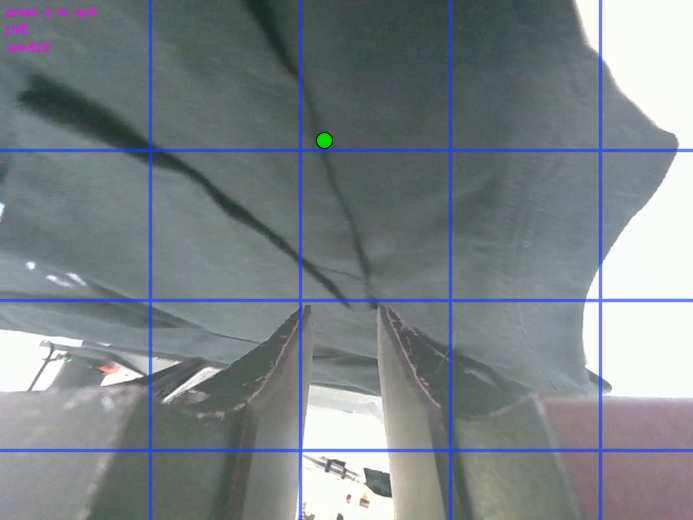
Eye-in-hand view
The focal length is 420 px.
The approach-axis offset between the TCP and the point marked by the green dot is 1.5 cm.
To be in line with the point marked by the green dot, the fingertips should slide 0.5 cm left.
